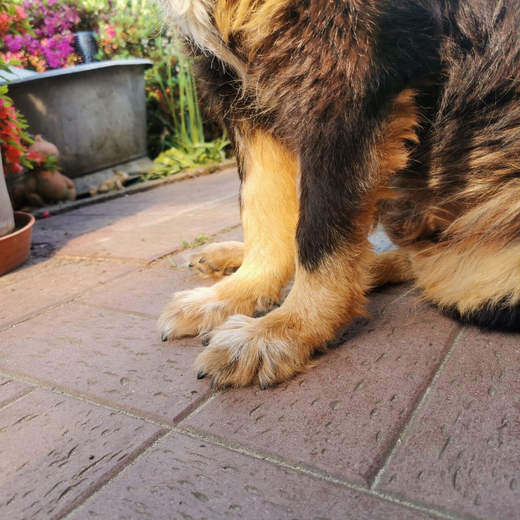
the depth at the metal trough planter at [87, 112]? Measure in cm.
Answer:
249.2 cm
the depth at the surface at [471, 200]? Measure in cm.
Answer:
113.0 cm
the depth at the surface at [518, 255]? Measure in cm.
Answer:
108.8 cm
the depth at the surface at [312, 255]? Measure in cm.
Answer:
104.0 cm
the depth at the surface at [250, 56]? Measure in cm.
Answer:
105.6 cm
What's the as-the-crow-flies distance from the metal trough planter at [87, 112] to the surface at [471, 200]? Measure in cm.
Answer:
161.6 cm
